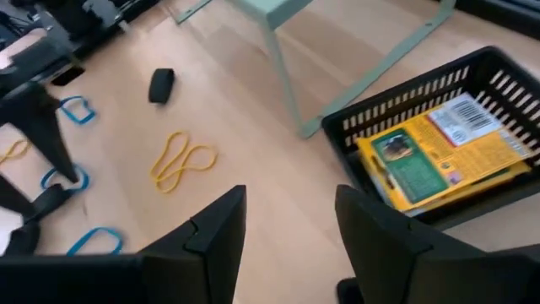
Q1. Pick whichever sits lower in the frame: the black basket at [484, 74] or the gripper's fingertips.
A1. the gripper's fingertips

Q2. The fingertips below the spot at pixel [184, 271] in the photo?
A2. no

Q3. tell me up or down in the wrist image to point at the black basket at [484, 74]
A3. up

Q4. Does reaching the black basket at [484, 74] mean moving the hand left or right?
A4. right

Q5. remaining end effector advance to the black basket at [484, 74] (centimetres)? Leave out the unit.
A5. 14.2

